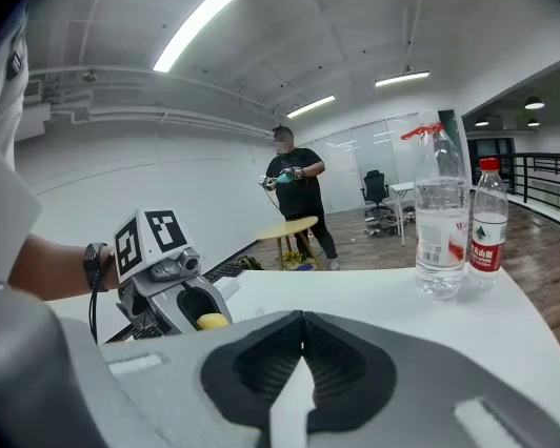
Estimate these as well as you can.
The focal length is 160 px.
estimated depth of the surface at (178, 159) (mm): 2602
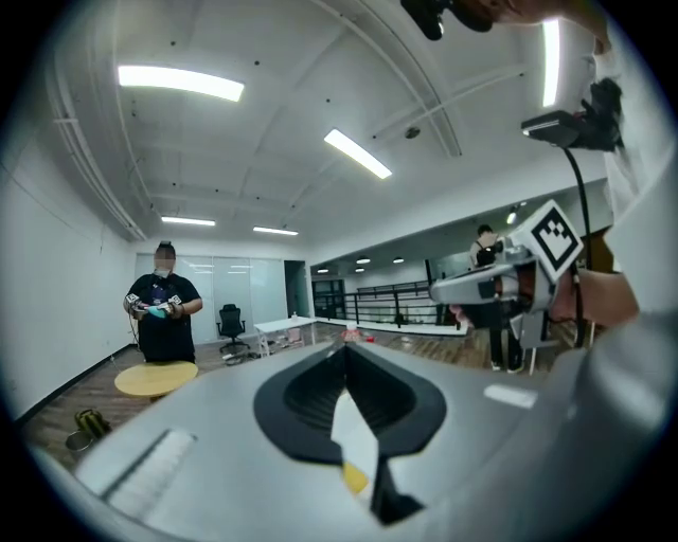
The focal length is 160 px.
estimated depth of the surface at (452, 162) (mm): 2390
